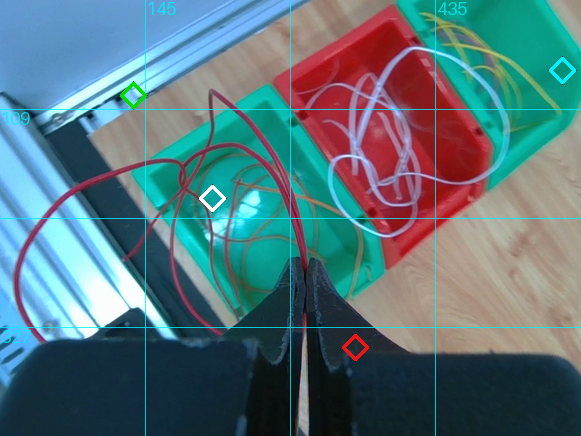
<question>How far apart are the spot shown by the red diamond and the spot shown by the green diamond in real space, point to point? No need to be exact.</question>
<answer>Best guess: 15 inches.</answer>
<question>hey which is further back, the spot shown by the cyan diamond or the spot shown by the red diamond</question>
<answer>I'd go with the spot shown by the cyan diamond.</answer>
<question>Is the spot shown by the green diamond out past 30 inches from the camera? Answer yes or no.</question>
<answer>No.</answer>
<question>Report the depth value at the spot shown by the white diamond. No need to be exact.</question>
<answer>14 inches.</answer>
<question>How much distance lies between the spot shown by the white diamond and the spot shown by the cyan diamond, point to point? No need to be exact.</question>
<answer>approx 13 inches</answer>
